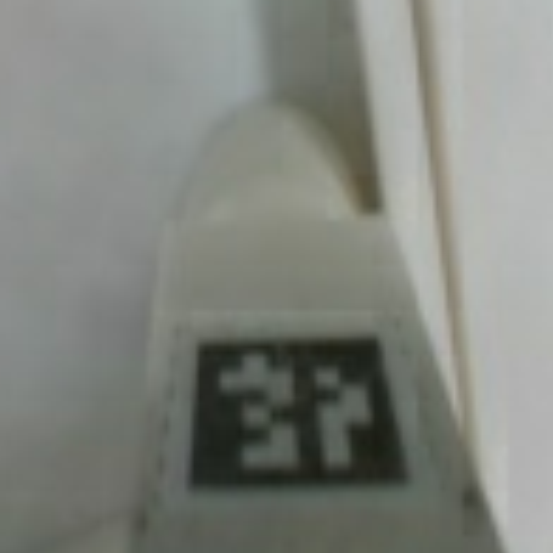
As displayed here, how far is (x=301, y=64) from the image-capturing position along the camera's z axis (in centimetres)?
14.3

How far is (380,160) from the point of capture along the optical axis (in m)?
0.123

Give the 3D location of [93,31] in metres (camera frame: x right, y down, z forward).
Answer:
(-0.029, -0.022, 0.141)

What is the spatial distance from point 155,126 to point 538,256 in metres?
0.061

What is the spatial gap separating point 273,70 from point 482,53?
36 millimetres

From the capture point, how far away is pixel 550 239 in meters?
0.125

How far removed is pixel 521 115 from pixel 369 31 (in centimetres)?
2.2

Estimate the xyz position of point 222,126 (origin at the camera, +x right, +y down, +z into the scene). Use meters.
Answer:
(-0.009, -0.014, 0.143)

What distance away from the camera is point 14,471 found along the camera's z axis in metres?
0.154

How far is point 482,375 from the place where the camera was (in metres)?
0.128

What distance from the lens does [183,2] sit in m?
0.141

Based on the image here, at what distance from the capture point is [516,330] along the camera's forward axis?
4.99 inches

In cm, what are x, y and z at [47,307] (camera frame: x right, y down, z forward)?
(-3.9, 0.3, 14.9)

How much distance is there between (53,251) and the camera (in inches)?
5.82

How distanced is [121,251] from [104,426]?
1.8 centimetres

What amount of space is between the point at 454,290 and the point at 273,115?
0.033 meters

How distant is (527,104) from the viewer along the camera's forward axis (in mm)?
121
